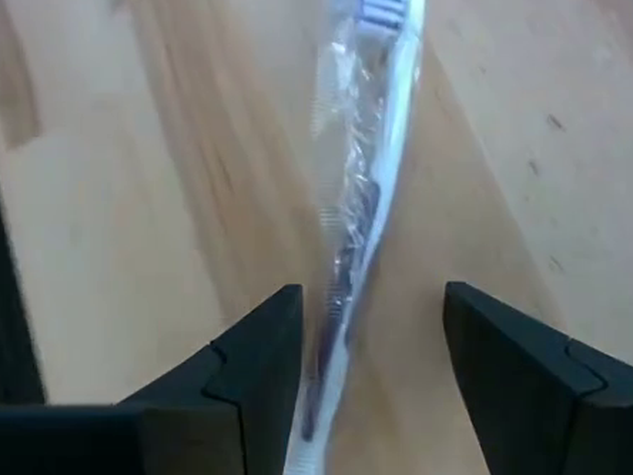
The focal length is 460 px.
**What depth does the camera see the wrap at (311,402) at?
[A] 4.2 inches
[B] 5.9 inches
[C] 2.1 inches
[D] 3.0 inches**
[A]

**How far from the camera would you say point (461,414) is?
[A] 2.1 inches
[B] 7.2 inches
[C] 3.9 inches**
[C]

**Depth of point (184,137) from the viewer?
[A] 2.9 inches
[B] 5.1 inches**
[B]

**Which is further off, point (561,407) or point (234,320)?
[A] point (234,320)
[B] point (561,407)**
[A]

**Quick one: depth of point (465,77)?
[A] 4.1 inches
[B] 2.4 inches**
[A]

